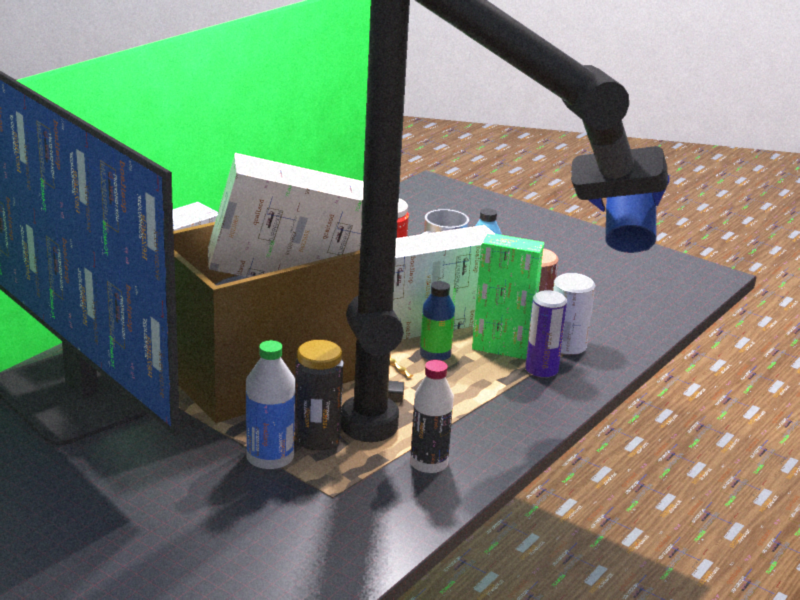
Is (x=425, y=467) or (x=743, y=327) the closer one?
(x=425, y=467)

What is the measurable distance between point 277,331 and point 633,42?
316.6 centimetres

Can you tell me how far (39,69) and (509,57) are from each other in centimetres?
382.1

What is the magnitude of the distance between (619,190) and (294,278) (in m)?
0.48

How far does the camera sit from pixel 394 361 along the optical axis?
204.4 cm

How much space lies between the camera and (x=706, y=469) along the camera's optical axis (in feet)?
9.63

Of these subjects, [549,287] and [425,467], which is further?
[549,287]

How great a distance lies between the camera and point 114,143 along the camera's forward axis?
62.58 inches

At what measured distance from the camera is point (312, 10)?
256.9 centimetres

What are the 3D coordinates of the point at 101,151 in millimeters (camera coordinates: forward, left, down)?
(1621, 376, -187)

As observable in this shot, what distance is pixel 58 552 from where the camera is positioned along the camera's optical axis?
63.29 inches

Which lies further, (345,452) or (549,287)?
(549,287)

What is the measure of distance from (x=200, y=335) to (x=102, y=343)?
0.475 feet

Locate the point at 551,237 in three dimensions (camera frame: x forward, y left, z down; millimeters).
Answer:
(2525, -297, -123)

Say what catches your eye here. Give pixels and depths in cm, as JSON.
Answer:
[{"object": "jar", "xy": [318, 395], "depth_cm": 178.1}, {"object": "can", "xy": [546, 334], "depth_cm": 200.0}]

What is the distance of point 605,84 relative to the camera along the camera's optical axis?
1.61 metres

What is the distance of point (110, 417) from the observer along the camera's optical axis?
1.86 m

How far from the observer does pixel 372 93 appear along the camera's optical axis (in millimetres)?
1634
